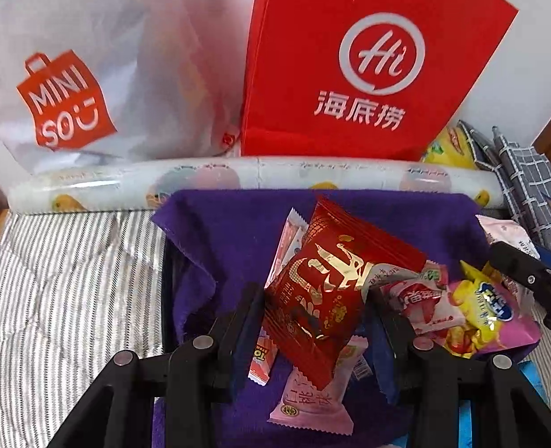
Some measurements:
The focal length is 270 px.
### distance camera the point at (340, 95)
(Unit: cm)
Estimated at 24 centimetres.

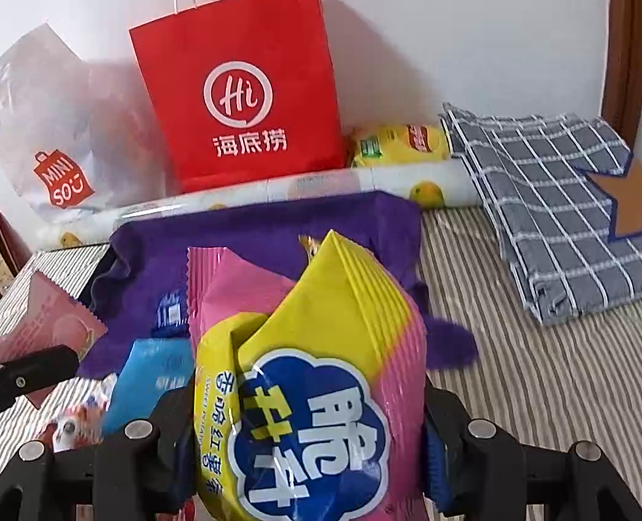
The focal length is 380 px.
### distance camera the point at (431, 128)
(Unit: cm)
Estimated at 51 centimetres.

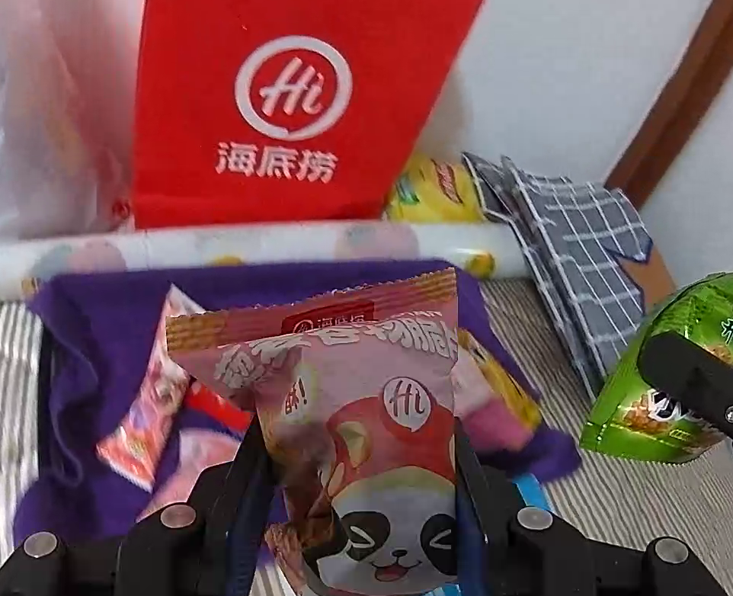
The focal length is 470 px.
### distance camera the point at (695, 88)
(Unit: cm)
Estimated at 52 centimetres.

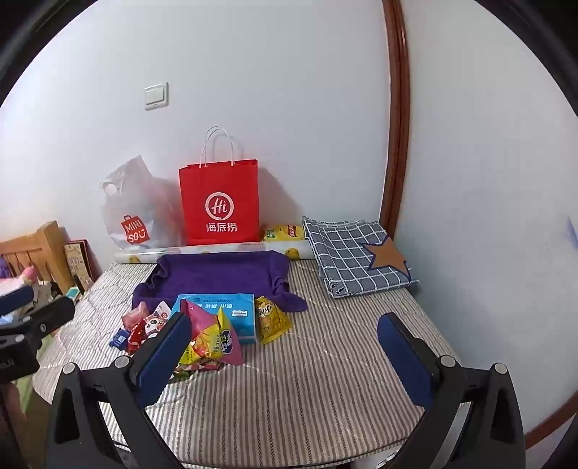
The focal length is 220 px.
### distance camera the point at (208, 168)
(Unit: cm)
Estimated at 55 centimetres.

